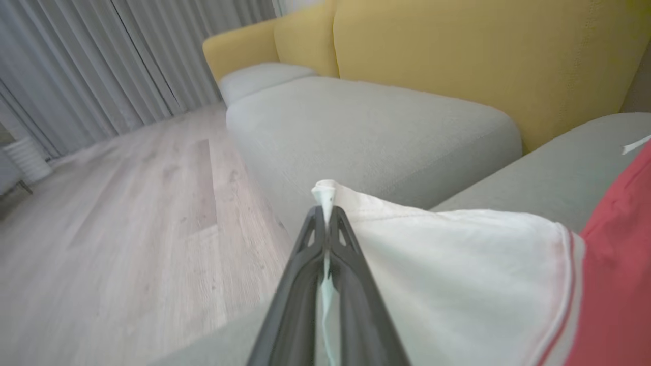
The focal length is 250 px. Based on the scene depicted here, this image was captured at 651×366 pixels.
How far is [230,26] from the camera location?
2796 mm

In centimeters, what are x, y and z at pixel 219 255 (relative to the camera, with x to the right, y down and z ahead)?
(-37.7, 22.1, 88.1)

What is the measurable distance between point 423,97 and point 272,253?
26.37 inches

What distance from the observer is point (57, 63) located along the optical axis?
2329 millimetres

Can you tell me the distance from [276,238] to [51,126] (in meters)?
3.346

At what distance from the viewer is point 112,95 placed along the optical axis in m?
2.639

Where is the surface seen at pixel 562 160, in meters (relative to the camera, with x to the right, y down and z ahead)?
(0.355, -0.050, 0.357)

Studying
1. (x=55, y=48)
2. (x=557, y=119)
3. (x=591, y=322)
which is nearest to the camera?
(x=591, y=322)

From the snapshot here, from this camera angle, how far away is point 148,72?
8.811 ft

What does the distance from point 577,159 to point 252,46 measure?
8.270ft

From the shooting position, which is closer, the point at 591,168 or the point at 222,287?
the point at 591,168

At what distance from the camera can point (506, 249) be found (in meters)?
0.216

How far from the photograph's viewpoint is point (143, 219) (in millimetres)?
1188

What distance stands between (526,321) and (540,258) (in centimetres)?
5.9

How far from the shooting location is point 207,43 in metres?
2.213

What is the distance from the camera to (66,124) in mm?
2577

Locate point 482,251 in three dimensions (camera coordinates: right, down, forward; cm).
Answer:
(13.7, 5.0, 21.3)

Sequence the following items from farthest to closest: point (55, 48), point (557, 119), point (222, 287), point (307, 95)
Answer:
point (55, 48) > point (307, 95) > point (222, 287) > point (557, 119)

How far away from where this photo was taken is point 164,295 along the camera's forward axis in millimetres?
782

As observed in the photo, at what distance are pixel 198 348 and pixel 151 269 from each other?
0.811m

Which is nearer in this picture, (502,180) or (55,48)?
(502,180)

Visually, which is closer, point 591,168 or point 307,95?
point 591,168

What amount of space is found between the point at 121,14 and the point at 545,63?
3.489 m
